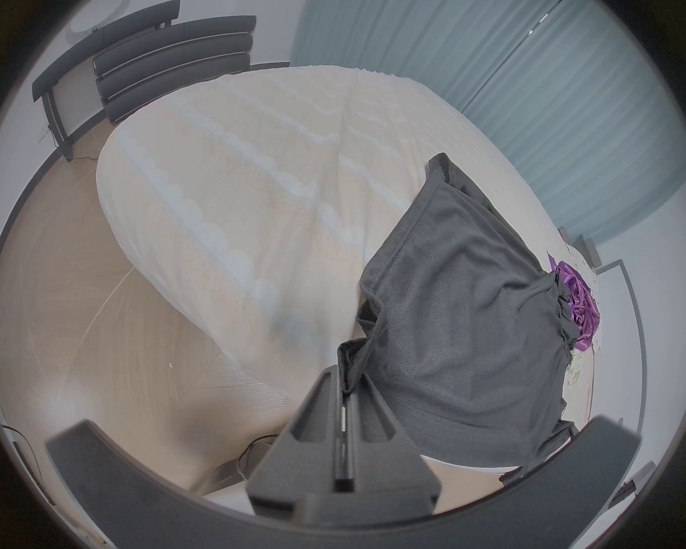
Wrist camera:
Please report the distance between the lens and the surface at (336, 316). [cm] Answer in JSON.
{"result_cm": 12.0}
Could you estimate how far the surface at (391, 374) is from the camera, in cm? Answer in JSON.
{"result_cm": 11.3}
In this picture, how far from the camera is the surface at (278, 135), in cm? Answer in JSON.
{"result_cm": 15.5}
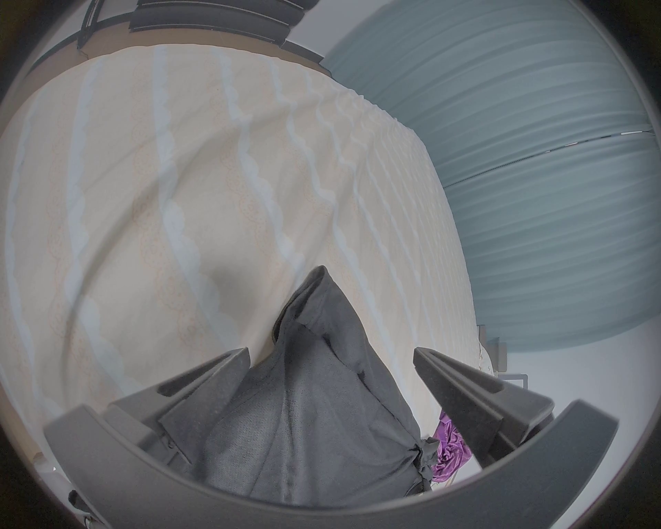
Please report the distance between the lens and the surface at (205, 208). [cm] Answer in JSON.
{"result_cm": 11.0}
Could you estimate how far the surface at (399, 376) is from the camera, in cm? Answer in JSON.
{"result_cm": 23.7}
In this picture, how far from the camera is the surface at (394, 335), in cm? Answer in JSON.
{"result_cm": 24.1}
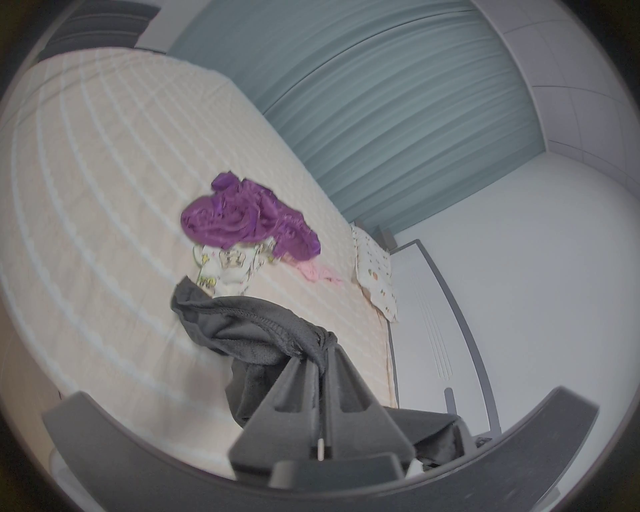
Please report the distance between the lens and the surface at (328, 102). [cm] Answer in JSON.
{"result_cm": 112.5}
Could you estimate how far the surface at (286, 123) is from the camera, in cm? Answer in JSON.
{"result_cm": 126.1}
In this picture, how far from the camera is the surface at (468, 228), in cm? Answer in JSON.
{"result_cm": 111.1}
